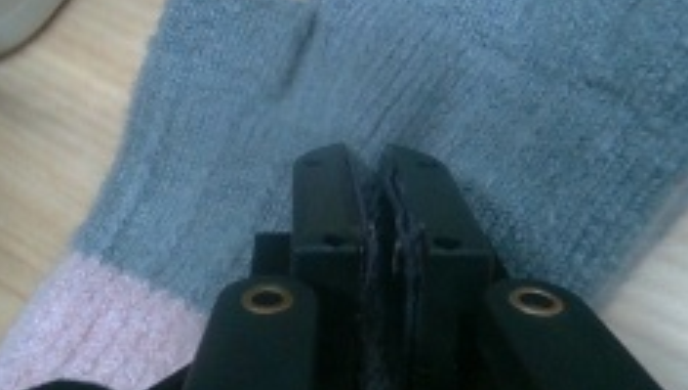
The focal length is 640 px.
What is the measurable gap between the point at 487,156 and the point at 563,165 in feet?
0.043

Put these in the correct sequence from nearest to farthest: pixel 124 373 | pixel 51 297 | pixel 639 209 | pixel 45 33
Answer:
pixel 639 209 → pixel 124 373 → pixel 51 297 → pixel 45 33

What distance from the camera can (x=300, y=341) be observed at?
0.063m

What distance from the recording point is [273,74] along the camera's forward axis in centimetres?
11.6

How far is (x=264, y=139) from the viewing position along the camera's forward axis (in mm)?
114

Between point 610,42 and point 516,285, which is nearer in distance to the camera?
point 516,285

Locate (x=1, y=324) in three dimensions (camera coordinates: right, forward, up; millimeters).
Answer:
(-90, 162, -34)

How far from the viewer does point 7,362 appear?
6.04 inches

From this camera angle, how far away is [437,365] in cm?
7.8

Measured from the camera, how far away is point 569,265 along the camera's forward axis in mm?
111

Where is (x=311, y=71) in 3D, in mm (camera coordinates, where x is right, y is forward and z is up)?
(-6, 117, 23)

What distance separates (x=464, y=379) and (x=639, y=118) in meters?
0.059

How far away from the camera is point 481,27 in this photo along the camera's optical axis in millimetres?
121

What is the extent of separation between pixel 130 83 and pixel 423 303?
0.468ft

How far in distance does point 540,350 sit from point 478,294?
1.3 cm

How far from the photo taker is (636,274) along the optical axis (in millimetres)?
158

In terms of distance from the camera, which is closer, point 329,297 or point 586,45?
point 329,297

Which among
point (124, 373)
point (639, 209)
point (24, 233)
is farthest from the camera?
point (24, 233)

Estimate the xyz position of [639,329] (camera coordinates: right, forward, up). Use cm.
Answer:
(6.8, 15.3, -3.1)

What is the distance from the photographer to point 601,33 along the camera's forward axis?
115mm

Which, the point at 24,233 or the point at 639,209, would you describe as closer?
the point at 639,209

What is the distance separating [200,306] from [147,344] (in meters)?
0.016

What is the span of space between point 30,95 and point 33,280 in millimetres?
60
